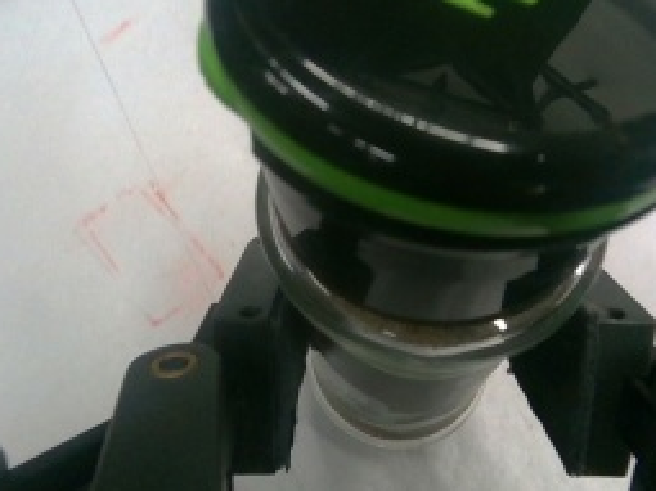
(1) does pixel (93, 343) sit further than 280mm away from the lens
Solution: No.
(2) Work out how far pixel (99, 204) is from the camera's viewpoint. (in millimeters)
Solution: Roughly 173mm from the viewpoint.
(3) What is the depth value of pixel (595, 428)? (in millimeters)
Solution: Somewhere near 71mm.
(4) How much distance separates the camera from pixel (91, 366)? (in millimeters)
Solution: Pixel (91, 366) sits about 150mm away.
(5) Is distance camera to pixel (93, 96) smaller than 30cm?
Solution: Yes.
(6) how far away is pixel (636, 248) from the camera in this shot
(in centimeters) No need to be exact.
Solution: Close to 15cm.
